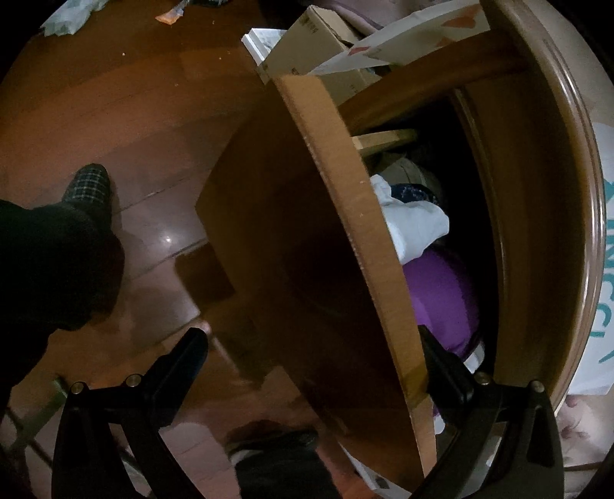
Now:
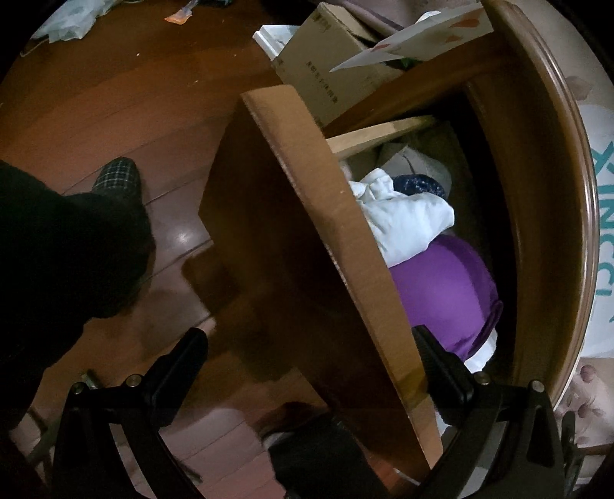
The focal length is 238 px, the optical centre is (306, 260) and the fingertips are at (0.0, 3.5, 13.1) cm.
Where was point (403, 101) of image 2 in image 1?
[380, 111]
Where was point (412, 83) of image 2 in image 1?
[390, 89]
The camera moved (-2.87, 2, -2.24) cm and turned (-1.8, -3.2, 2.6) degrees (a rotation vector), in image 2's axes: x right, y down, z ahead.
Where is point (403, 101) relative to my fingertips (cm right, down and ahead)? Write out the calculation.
Same point in image 1: (380, 111)
Lens distortion: too large to triangulate
Depth ≈ 17.5 cm
Right of the camera ≈ 9.3 cm
Down from the camera ≈ -15.2 cm
Offset = (right, down, depth) - fingertips = (9.3, -15.2, 17.5) - (0.0, 3.5, 13.1) = (9.3, -18.7, 4.4) cm
Between the fingers? no
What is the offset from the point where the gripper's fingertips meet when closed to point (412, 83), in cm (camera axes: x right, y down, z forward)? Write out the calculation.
Same point in image 1: (390, 89)
Lens distortion: too large to triangulate
Depth ≈ 15.5 cm
Right of the camera ≈ 9.7 cm
Down from the camera ≈ -16.1 cm
Offset = (right, down, depth) - fingertips = (9.7, -16.1, 15.5) - (0.0, 3.5, 13.1) = (9.7, -19.6, 2.4) cm
Between the fingers? no
